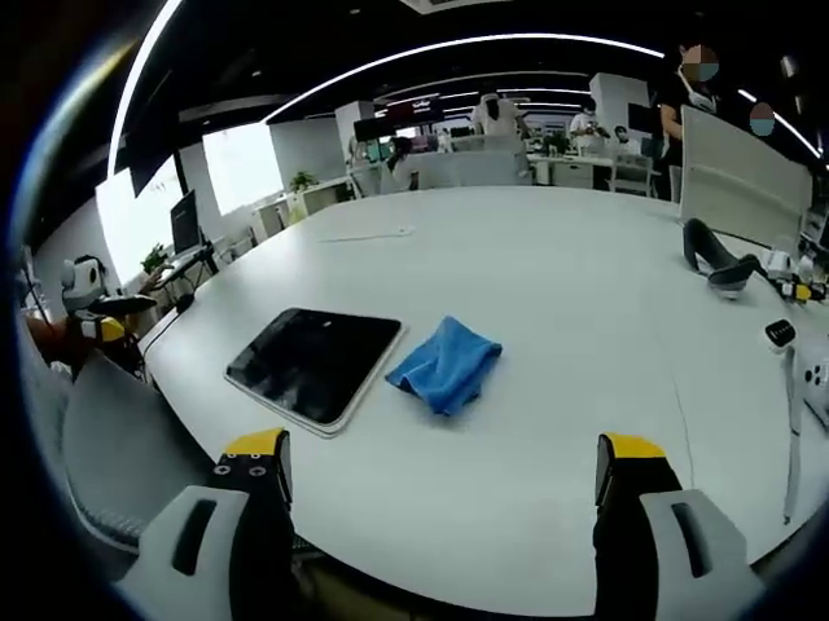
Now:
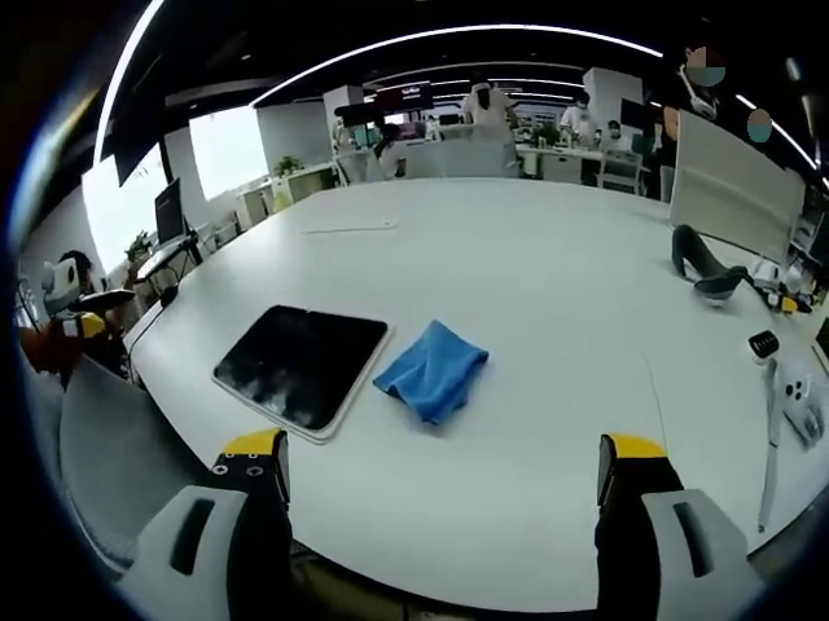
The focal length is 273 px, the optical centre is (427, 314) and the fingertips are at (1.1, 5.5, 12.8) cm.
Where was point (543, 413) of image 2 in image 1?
[558, 405]
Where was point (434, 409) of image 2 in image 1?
[446, 400]
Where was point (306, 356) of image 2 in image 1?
[318, 354]
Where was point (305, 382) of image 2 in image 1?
[315, 379]
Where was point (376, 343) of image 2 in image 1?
[389, 340]
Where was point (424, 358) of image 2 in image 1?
[437, 353]
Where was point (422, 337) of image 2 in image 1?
[436, 333]
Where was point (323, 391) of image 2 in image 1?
[333, 387]
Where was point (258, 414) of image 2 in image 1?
[269, 410]
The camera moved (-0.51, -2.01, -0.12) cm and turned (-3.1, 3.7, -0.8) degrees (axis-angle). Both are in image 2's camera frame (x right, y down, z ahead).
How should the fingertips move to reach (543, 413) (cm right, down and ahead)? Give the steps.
Same point in image 1: (558, 405)
Lens distortion: large, but it has little effect on this depth
Without the rotation = (558, 405) rotated by (3.1, -3.7, 0.8) degrees = (534, 388)
Shift in y = 388 - 413 = -25 px
Pixels from centre = 388 - 314 = 74 px
Depth = (focal length * move down - pixels from centre * move ahead) / shift = (273 * (-2.01) - 74 * (-0.12)) / (-25) = (-548.73 - (-8.88)) / (-25) = -539.85 / (-25) = 21.6 cm
Right of the camera ~ 10.3 cm
Down from the camera ~ 8.8 cm
Offset = (right, down, depth) - fingertips = (10.3, 8.8, 21.6) - (1.1, 5.5, 12.8) = (9.2, 3.3, 8.8) cm
Would closing now pinch that exact spot? no
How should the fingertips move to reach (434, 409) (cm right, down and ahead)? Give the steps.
Same point in image 1: (446, 400)
Lens distortion: small
Without the rotation = (446, 400) rotated by (3.1, -3.7, 0.8) degrees = (427, 384)
Shift in y = 384 - 409 = -25 px
Pixels from centre = 384 - 314 = 70 px
Depth = (focal length * move down - pixels from centre * move ahead) / shift = (273 * (-2.01) - 70 * (-0.12)) / (-25) = (-548.73 - (-8.4)) / (-25) = -540.33 / (-25) = 21.6 cm
Right of the camera ~ 0.6 cm
Down from the camera ~ 7.9 cm
Offset = (right, down, depth) - fingertips = (0.6, 7.9, 21.6) - (1.1, 5.5, 12.8) = (-0.5, 2.4, 8.8) cm
Would closing now pinch that exact spot? no
